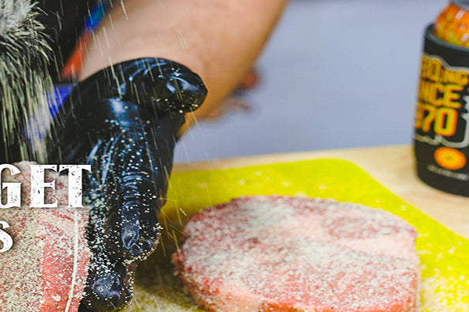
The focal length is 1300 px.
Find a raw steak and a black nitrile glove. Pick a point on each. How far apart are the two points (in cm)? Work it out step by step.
Raw steak: at (303, 270), depth ≈ 67.5 cm
Black nitrile glove: at (122, 167), depth ≈ 66.5 cm
Offset in the image plane ≈ 10.9 cm
Depth offset = 67.5 - 66.5 = 1.0 cm
Total distance = √(offset in the image plane² + depth offset²) = √(10.9² + 1.0²) = 10.9 cm
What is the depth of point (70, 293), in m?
0.61
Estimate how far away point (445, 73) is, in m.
0.75
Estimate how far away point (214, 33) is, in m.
0.84
